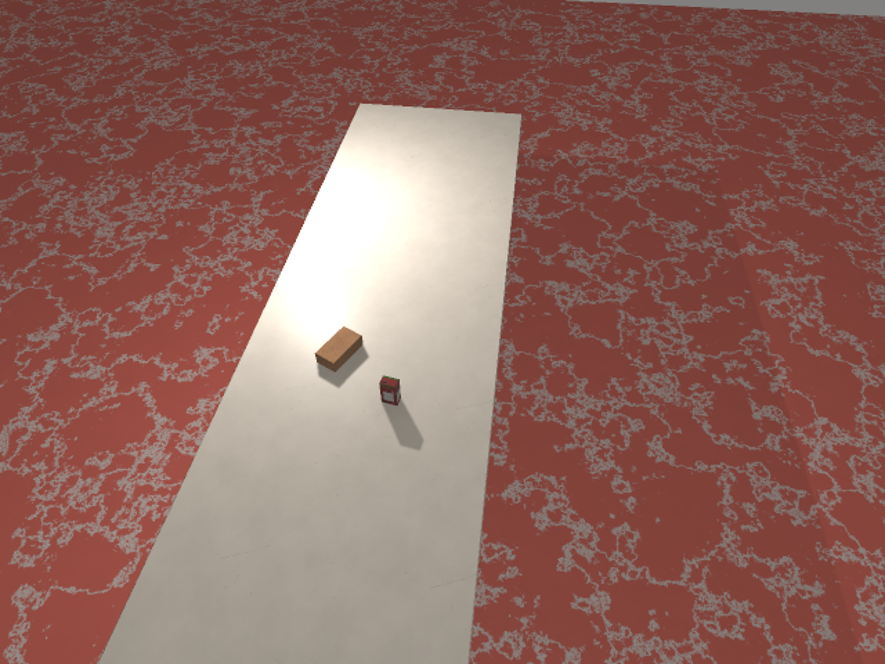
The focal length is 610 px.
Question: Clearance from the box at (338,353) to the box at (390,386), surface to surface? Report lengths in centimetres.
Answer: 11.4 cm

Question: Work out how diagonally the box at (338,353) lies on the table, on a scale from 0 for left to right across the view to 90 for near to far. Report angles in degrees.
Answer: 56 degrees

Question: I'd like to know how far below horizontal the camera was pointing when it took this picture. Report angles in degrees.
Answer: 48 degrees

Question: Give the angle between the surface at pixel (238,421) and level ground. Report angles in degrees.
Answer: 0 degrees

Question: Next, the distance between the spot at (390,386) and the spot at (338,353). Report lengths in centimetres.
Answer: 15.5 cm

